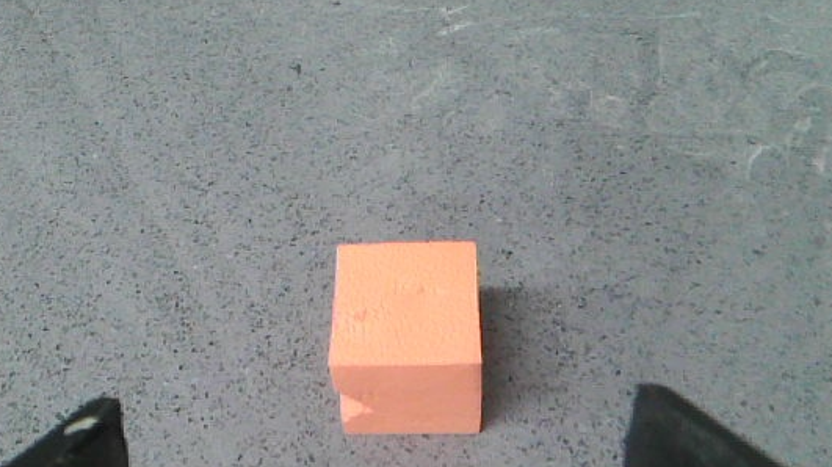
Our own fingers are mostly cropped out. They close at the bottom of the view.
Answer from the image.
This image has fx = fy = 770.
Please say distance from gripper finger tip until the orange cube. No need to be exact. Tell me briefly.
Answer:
The orange cube sits 18 cm from the gripper's fingertips.
